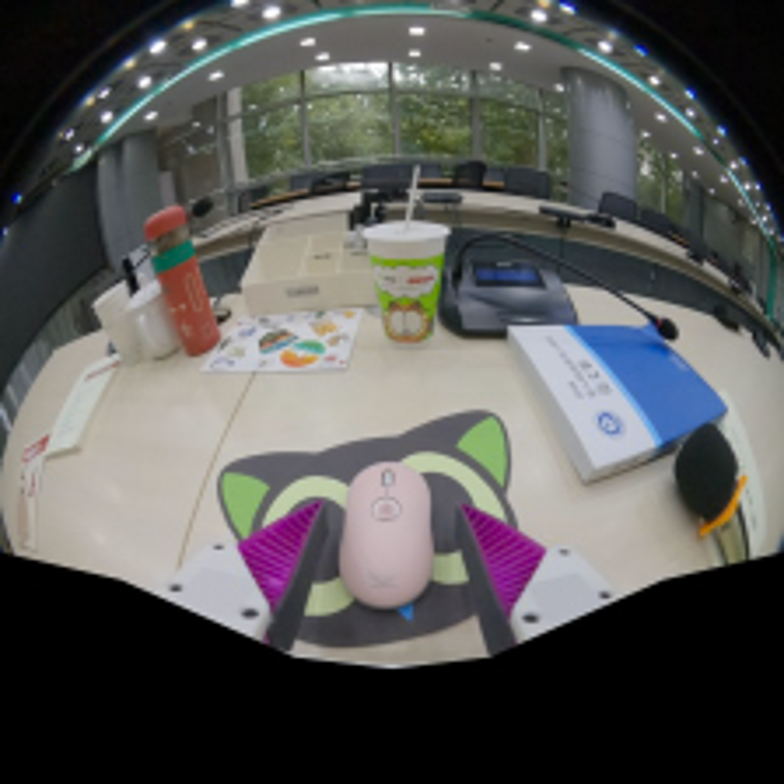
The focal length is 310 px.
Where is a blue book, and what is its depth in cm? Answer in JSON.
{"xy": [614, 386], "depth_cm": 25.4}
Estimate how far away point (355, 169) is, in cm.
379.4
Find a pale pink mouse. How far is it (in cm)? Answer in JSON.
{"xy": [386, 533], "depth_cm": 16.6}
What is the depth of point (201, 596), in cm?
6.1
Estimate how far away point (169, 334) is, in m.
0.376
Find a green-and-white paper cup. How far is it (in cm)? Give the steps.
Location: (407, 281)
Edge pixels: (376, 278), (439, 278)
Apparent span = 439 - 376 = 63 px
Physical span ≈ 6.5 cm
Distance from the camera = focal length * physical span / apparent span = 310 * 6.5 / 63 = 32.0 cm
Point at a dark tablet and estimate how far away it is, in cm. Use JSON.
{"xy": [512, 288], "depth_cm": 38.2}
